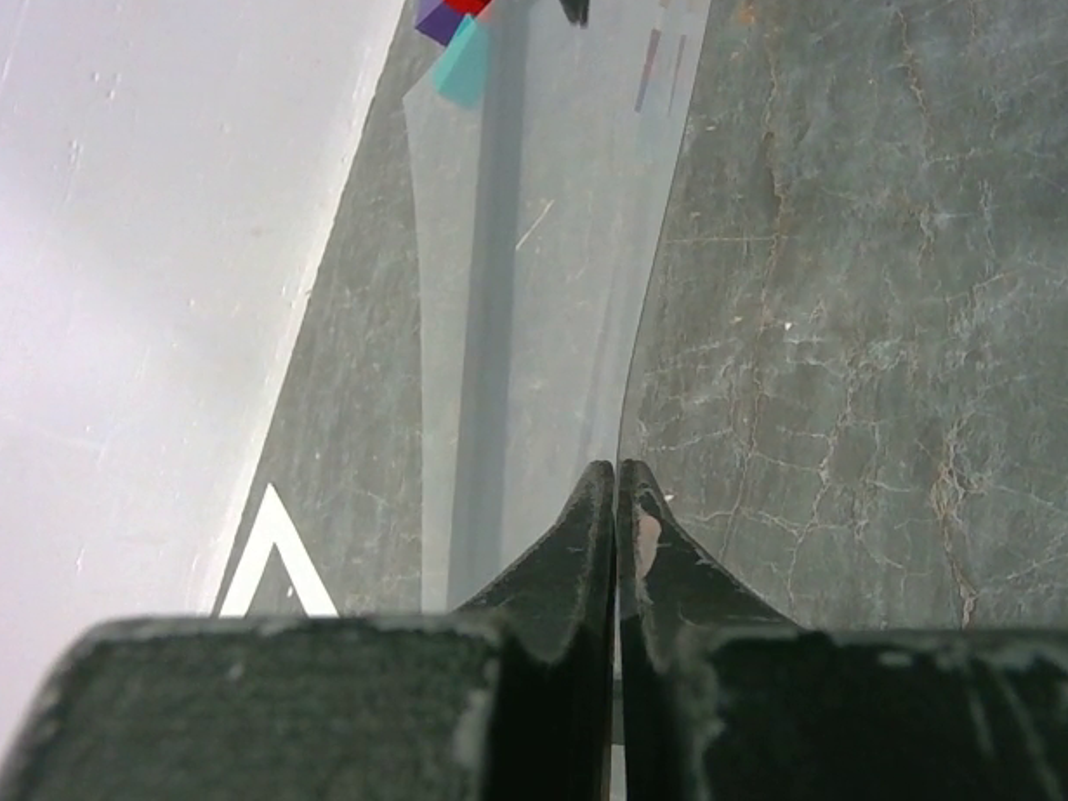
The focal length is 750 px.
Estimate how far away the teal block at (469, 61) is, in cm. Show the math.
Real span ≈ 5.3 cm
Opposite edges: (447, 99), (487, 33)
Span in the image = sqrt((487 - 447)^2 + (99 - 33)^2) = 77 px
Depth = focal length * real span / span in the image = 750 * 5.3 / 77 = 51.6 cm
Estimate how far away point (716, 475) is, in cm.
27.5
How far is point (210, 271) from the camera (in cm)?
62.3
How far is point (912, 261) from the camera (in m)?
0.238
